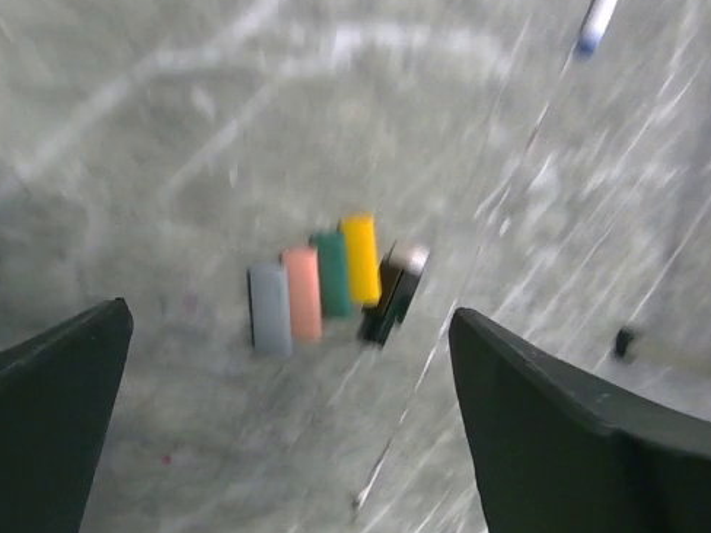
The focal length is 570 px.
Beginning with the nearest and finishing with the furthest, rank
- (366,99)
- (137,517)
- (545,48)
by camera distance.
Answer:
(137,517), (366,99), (545,48)

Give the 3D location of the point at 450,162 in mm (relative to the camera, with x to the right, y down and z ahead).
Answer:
(39, -43, 237)

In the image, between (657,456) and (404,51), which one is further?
(404,51)

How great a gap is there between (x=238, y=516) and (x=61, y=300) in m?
0.104

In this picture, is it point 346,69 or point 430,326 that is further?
point 430,326

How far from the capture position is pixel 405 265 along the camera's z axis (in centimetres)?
21.7

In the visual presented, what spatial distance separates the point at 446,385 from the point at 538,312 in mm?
71

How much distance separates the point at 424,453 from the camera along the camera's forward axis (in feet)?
0.871

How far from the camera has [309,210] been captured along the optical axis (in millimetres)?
196

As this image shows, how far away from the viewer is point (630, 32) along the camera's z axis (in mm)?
306

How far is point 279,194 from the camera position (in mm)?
187

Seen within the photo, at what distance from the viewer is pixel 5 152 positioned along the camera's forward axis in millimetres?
133

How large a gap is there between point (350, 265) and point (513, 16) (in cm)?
13.3

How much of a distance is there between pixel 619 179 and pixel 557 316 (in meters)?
0.087

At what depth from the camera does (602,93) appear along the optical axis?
0.986ft

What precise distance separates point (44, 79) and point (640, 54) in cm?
30.3

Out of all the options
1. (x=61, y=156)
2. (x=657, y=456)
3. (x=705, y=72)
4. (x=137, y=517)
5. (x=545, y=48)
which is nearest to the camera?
(x=657, y=456)

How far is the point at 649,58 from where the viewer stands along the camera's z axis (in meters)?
0.324

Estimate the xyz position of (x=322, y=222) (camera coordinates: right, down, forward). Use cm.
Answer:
(-1.2, -1.6, 20.1)

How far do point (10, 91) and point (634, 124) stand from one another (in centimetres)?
31.2

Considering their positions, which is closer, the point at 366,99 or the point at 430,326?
the point at 366,99

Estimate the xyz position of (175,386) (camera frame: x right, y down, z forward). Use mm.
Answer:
(-57, 38, 177)

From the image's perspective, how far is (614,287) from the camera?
0.351 metres
